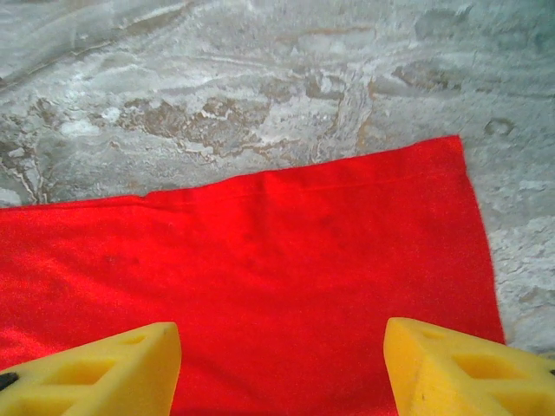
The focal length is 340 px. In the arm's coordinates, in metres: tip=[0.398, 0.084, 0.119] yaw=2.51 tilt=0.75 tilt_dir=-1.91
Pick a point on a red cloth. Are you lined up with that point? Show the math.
Red cloth: at (280, 270)
Where the gripper would land if it went straight down: (329, 318)
Error right in the image ~ -0.027 m
Error up in the image ~ 0.027 m
Image right, in the arm's axes = (cos(yaw), sin(yaw)) = (cos(2.51), sin(2.51)) = (-0.807, 0.590)
Image up, in the arm's axes = (-sin(yaw), cos(yaw)) = (-0.590, -0.807)
Move = error right * image right + error up * image up = -0.027 * (-0.807, 0.590) + 0.027 * (-0.590, -0.807) = (0.006, -0.038) m
Target = tip + move = (0.398, 0.084) + (0.006, -0.038) = (0.404, 0.046) m
Length of the move = sqrt(0.006**2 + (-0.038)**2) = 0.038 m
Lined up (within 0.02 m)? 0.038 >= 0.02, so no
